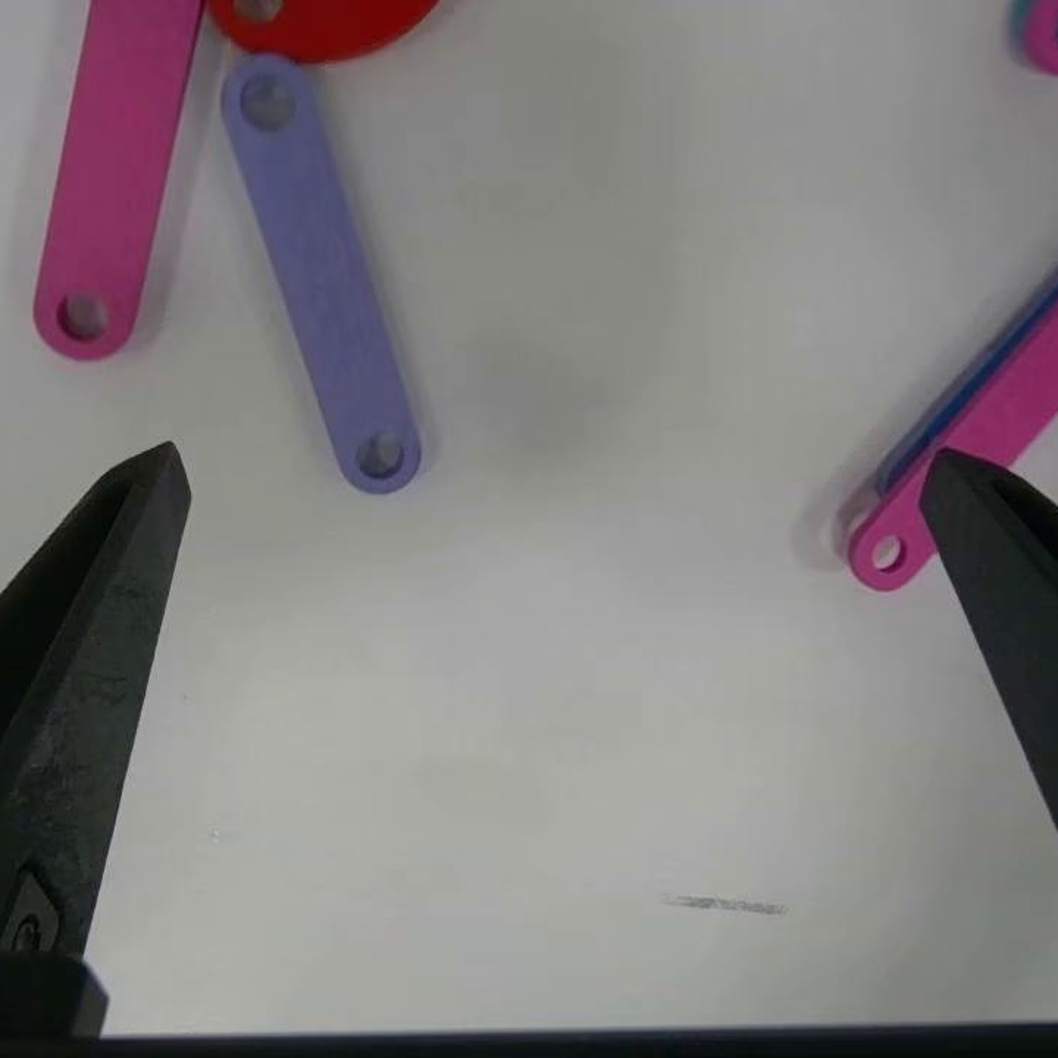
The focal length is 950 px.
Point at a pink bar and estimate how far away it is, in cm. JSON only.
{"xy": [113, 177], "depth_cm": 17.8}
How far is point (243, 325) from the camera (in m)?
0.194
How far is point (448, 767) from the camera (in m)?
0.228
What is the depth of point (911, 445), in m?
0.234
